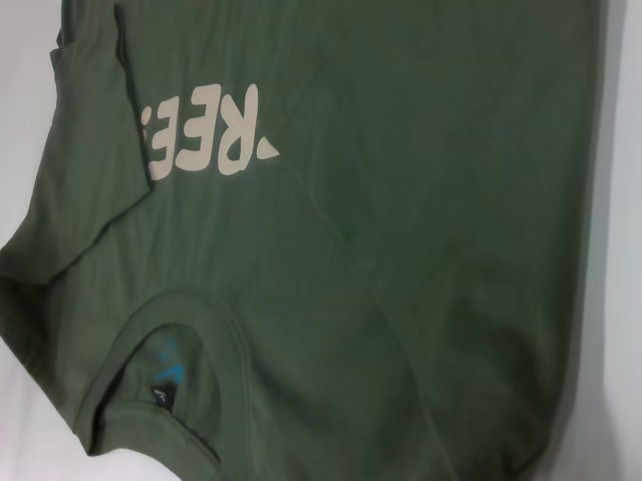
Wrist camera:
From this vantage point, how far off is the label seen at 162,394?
~0.357 metres
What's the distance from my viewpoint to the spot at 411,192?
~0.253 metres
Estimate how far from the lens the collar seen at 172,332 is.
~0.361 metres
